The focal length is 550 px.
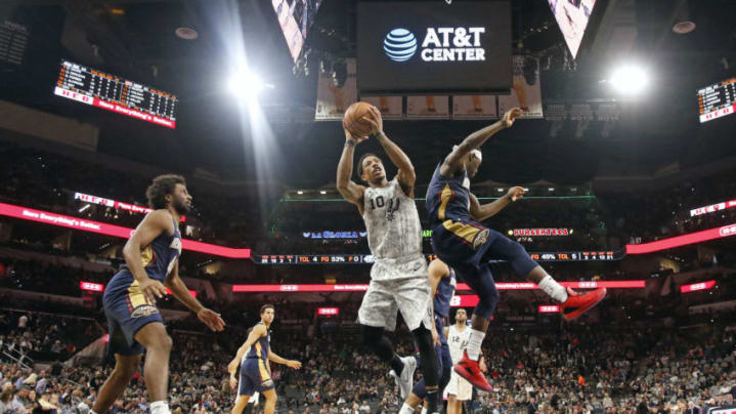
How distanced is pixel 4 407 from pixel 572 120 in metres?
20.4

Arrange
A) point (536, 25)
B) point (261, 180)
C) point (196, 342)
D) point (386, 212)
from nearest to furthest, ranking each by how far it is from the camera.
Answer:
1. point (386, 212)
2. point (536, 25)
3. point (196, 342)
4. point (261, 180)

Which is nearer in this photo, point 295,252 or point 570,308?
point 570,308

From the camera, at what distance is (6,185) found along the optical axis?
75.7 ft

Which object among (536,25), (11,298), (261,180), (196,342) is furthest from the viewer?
(261,180)

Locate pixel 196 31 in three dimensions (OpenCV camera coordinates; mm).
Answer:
(-5088, -5195, 16375)

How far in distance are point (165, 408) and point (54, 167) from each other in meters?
25.1

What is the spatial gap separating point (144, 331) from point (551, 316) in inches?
1127

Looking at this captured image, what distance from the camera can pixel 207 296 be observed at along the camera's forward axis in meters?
30.6

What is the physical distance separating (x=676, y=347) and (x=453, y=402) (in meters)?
21.1

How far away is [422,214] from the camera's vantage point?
3133 centimetres

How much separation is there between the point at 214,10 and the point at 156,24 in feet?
15.8

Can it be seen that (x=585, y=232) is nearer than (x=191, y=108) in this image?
No

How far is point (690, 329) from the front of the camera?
26178 millimetres

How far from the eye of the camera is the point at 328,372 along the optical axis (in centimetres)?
2552

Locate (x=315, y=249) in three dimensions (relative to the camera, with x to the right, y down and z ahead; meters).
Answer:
(-2.80, 2.28, 29.65)

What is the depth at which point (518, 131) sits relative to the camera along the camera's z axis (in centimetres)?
2383

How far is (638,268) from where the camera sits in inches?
1247

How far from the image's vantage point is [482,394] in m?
19.9

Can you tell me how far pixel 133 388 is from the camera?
18.6 meters

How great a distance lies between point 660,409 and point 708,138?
16.1 metres

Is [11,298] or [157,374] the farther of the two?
[11,298]

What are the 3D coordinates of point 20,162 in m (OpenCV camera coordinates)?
(-15.23, -1.95, 24.29)
